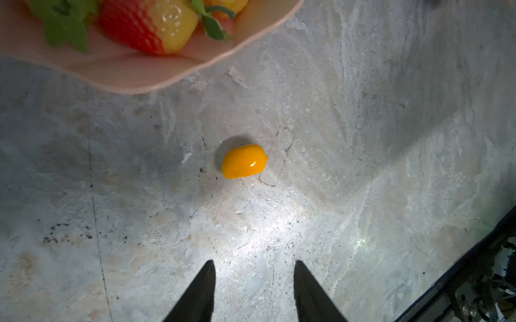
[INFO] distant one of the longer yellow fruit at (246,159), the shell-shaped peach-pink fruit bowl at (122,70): the longer yellow fruit
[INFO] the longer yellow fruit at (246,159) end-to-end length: 39 millimeters
